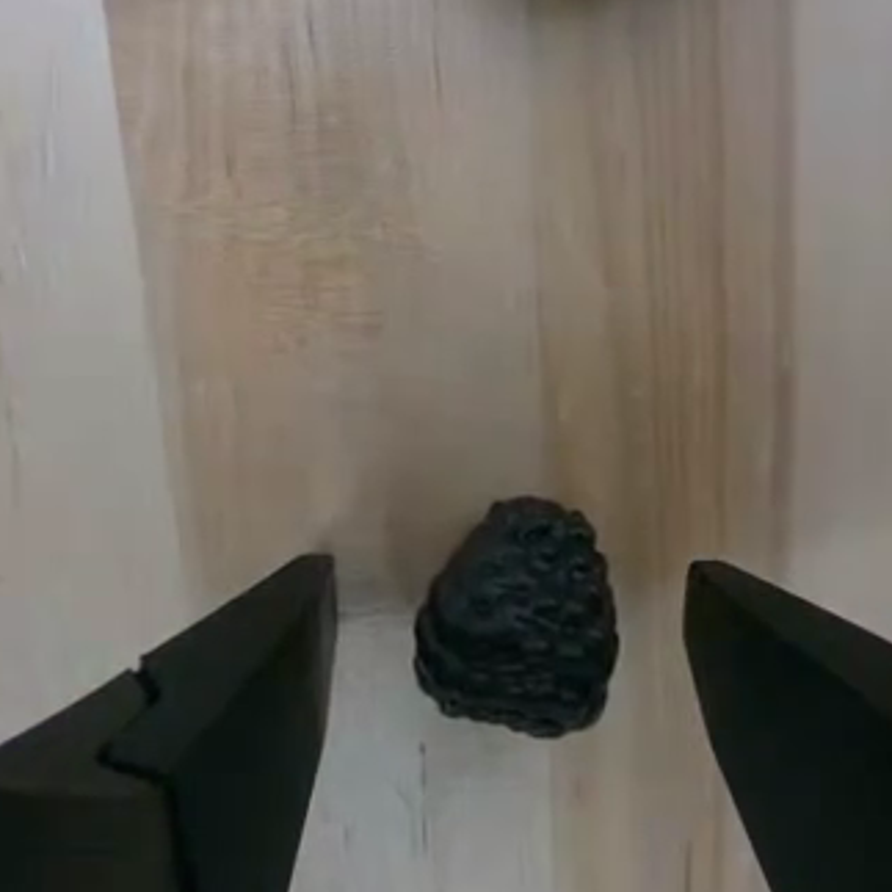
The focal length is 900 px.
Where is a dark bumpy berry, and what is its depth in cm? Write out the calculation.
Location: (517, 622)
Opposite edges: (431, 592), (617, 636)
Apparent size = √((617 - 431)² + (636 - 592)²) = 191 px
True size ≈ 2.6 cm
Distance = focal length · true size / apparent size = 900 · 2.6 / 191 = 12.3 cm
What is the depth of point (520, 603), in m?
0.118
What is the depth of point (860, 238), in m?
0.143
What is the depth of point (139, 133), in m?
0.118
